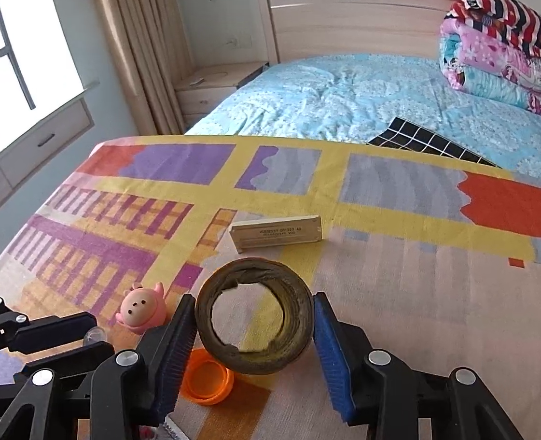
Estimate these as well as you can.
the depth at the surface at x=36, y=125? Give it in millimetres.
Answer:
about 1013 mm
Distance from camera: which is greater, the surface at x=88, y=265 or the surface at x=294, y=10?
Answer:
the surface at x=294, y=10
How far is the surface at x=373, y=162 from the surface at x=294, y=10? Give it in millimetres.
Answer:
about 1640 mm
I need to know: is the surface at x=362, y=210 over 100 mm from the camera? True or false?
Answer:
true
What depth does the camera see the surface at x=213, y=411 at? Give it in millimetres.
Answer:
about 125 mm
How far do you reckon the surface at x=362, y=210 is from the surface at x=447, y=333? Give it in millimetres.
Answer:
about 104 mm
